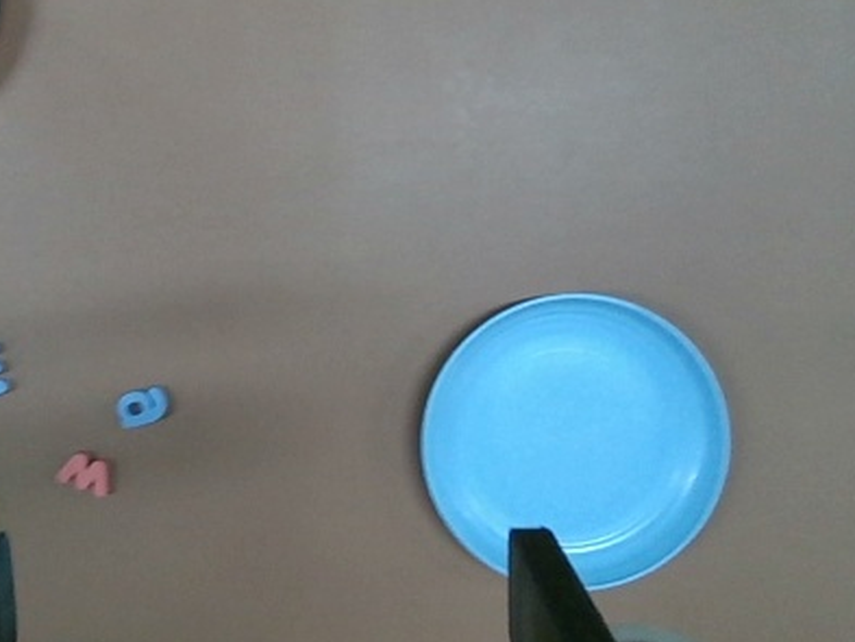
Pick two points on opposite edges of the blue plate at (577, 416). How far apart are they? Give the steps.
Physical span: about 19.8 cm
Edge pixels: (427, 411), (727, 465)
Span in pixels = sqrt((727 - 427)^2 + (465 - 411)^2) = 305 px
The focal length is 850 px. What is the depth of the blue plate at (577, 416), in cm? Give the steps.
Distance from the camera = focal length * physical span / span in pixels = 850 * 19.8 / 305 = 55.2 cm
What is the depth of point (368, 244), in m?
0.573
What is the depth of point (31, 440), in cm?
59.1
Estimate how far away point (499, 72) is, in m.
0.563
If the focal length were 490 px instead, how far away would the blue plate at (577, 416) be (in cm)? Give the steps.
Distance from the camera = focal length * physical span / span in pixels = 490 * 19.8 / 305 = 31.8 cm
